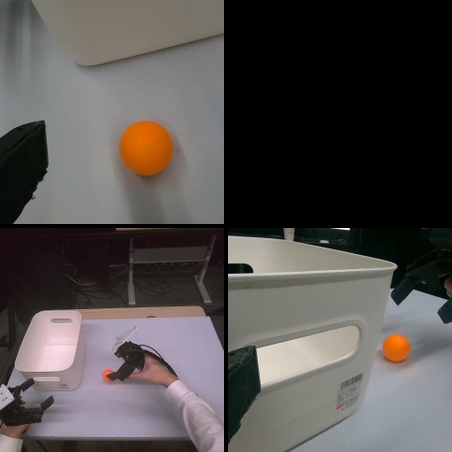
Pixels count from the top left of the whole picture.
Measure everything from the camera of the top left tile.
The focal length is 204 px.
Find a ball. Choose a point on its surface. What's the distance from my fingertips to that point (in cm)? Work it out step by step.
Where the fingertips would meet: at (141, 123), depth ~ 11.2 cm
Ball: at (145, 148), depth ~ 13.7 cm
Ahead = object depth - fingertip depth = 13.7 - 11.2 = 2.5 cm
Right of the fingertips ~ 0.4 cm
Down from the fingertips ~ 1.8 cm
Straight-line distance = sqrt(ahead**2 + right**2 + down**2) = sqrt(2.5**2 + 0.4**2 + 1.8**2) = 3.1 cm
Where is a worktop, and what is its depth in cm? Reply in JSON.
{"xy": [218, 93], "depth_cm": 19.1}
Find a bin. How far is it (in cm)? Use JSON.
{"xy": [152, 22], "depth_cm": 17.7}
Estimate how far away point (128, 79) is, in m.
0.209
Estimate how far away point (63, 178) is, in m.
0.169
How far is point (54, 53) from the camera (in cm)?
23.7
